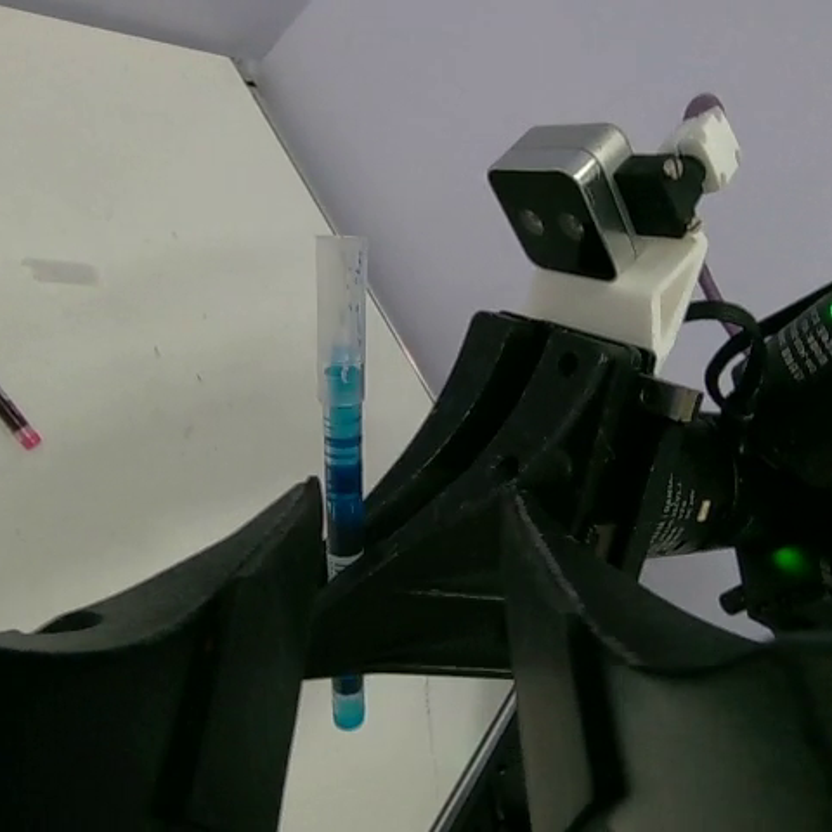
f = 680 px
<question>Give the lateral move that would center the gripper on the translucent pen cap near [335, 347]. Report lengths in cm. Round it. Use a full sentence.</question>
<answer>To line the gripper up with the translucent pen cap near [335, 347], it needs to move 2 cm left.</answer>
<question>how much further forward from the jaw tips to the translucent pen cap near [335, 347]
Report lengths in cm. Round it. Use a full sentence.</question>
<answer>The translucent pen cap near [335, 347] lies ahead of the gripper tips, along the gripper axis, by 3 cm.</answer>
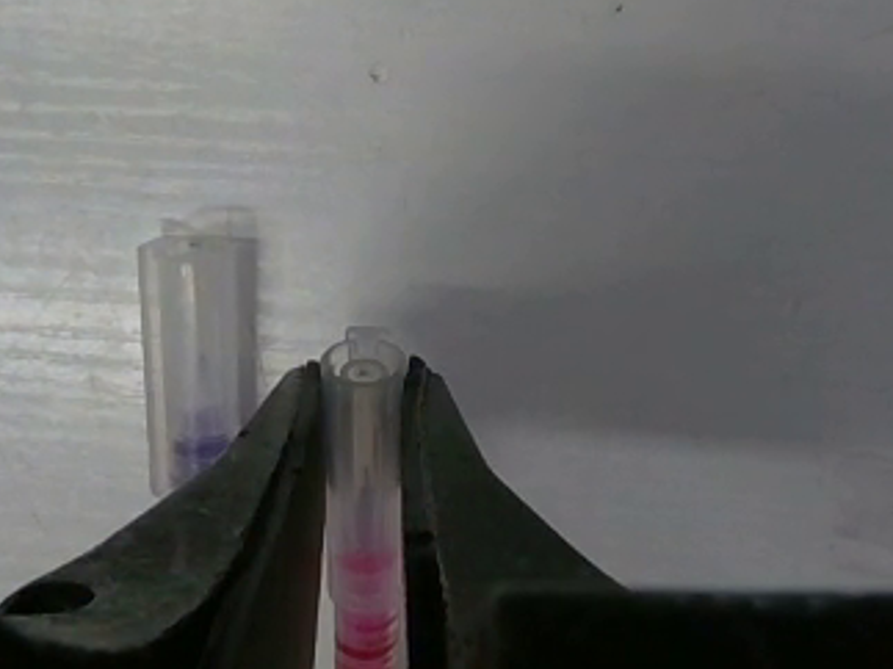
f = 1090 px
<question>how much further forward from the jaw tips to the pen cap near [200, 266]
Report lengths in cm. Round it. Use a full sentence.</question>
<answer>The pen cap near [200, 266] lies ahead of the gripper tips, along the gripper axis, by 2 cm.</answer>
